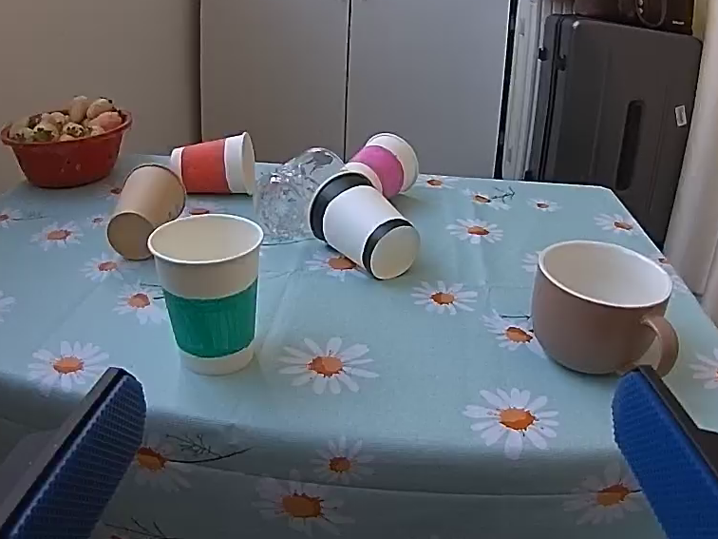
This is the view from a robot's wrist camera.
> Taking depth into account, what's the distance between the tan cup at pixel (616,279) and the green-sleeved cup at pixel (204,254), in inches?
Around 11.7 inches
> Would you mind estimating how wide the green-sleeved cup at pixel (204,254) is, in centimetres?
Around 5.8 centimetres
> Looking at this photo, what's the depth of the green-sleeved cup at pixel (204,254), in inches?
Around 14.2 inches
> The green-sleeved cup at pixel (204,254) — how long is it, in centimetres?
Around 10.7 centimetres
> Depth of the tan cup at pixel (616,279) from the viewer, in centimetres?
Around 41.3 centimetres
